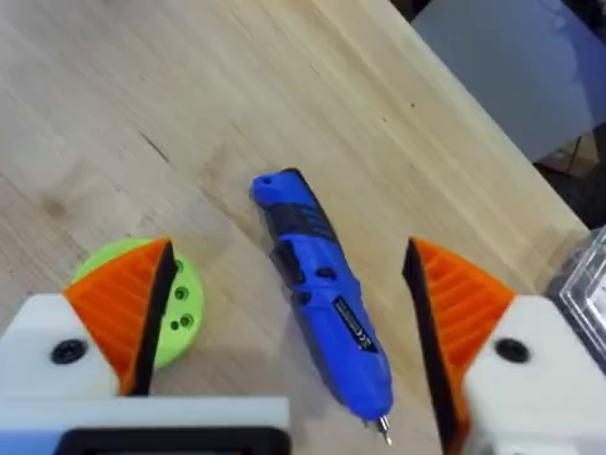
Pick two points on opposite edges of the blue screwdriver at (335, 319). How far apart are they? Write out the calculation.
Physical size ≈ 20.1 cm
Opposite edges: (277, 172), (376, 422)
Apparent size = √((376 − 277)² + (422 − 172)²) = 269 px
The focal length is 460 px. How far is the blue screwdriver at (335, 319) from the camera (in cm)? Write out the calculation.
Distance from the camera = focal length × physical size ÷ apparent size = 460 × 20.1 ÷ 269 = 34.4 cm
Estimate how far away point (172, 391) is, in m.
0.33
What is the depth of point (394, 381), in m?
0.40
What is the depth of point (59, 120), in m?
0.34
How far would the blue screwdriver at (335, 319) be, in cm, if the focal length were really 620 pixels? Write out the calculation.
Distance from the camera = focal length × physical size ÷ apparent size = 620 × 20.1 ÷ 269 = 46.3 cm
